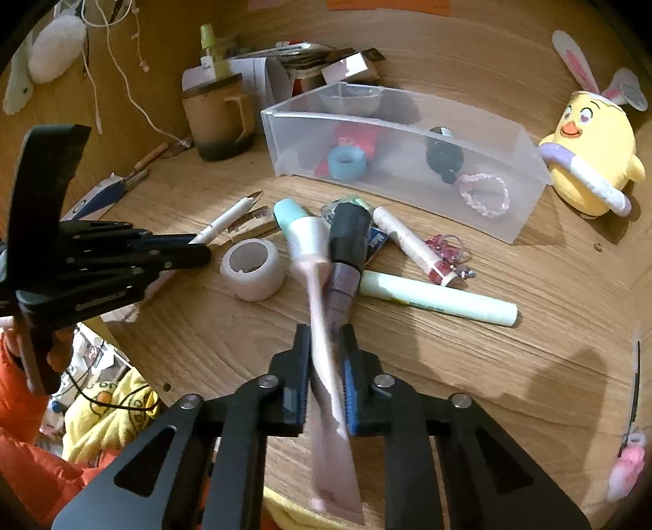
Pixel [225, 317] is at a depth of 6.2 inches.
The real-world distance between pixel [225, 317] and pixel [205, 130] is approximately 10.3 inches.
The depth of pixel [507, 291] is 5.9 inches.
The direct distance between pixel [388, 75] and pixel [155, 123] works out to 17.2 inches.
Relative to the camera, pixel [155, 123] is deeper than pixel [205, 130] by 2.7 inches.
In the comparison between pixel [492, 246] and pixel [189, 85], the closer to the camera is pixel [492, 246].
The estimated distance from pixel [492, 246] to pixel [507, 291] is 1.8 inches.
